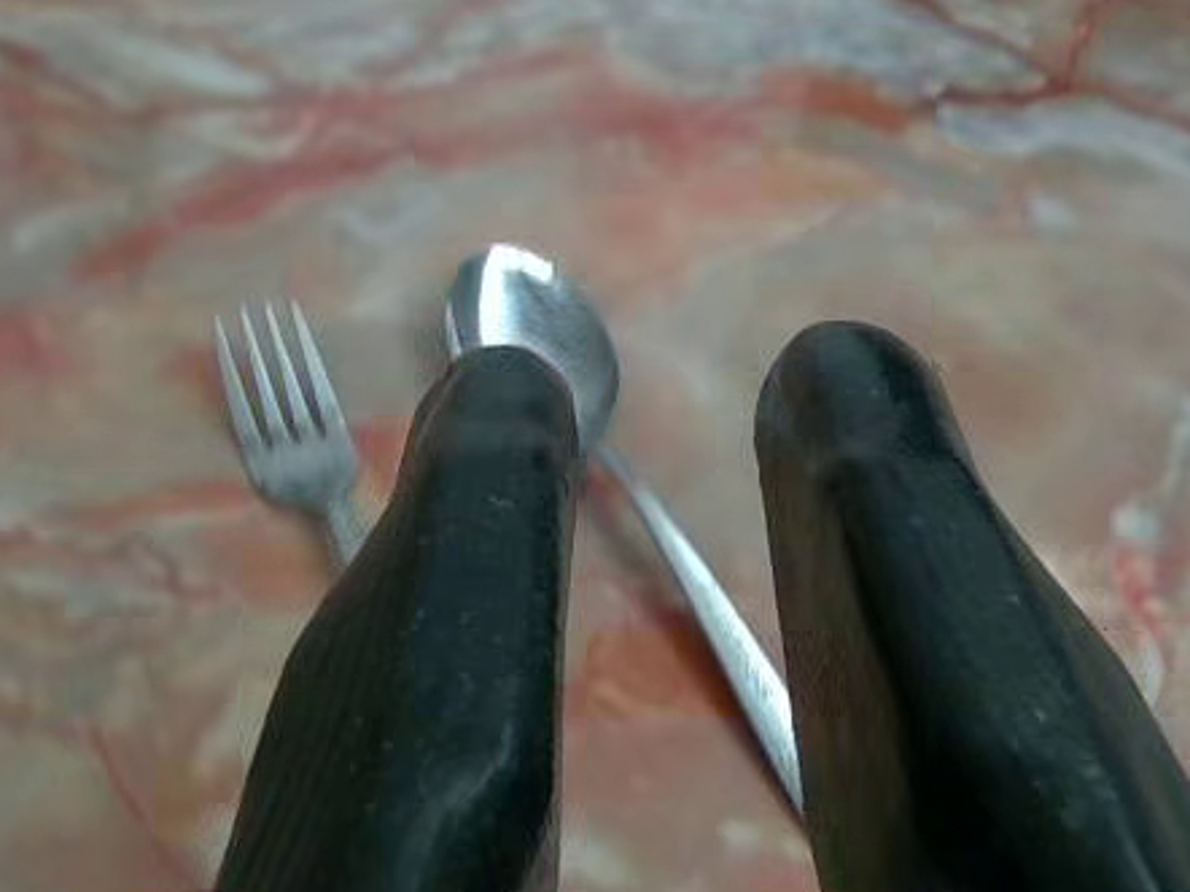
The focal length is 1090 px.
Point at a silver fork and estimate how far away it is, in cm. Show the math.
Pixel: (297, 448)
Opposite edges: (243, 453), (343, 420)
Size in the image = sqrt((343 - 243)^2 + (453 - 420)^2) = 105 px
Real size: about 2.3 cm
Distance = focal length * real size / size in the image = 1090 * 2.3 / 105 = 23.9 cm
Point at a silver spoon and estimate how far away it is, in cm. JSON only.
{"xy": [512, 300], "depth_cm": 26.3}
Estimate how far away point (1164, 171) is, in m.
0.416
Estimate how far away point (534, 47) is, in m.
0.420
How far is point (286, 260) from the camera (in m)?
0.298
